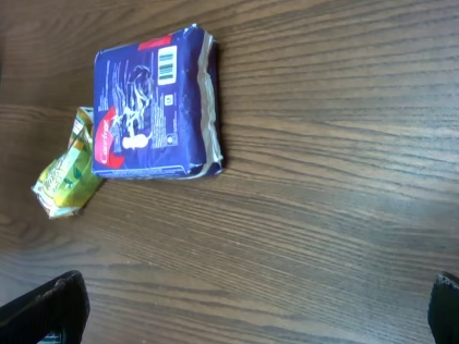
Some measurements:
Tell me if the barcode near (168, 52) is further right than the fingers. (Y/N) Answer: N
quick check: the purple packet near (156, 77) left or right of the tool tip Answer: left
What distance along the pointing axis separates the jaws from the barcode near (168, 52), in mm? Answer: 242 millimetres
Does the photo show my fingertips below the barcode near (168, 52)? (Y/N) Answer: Y
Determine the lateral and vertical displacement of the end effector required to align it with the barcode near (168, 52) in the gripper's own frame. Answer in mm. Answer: left: 77 millimetres and up: 31 millimetres
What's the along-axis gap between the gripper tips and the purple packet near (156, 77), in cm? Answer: 23.6 centimetres
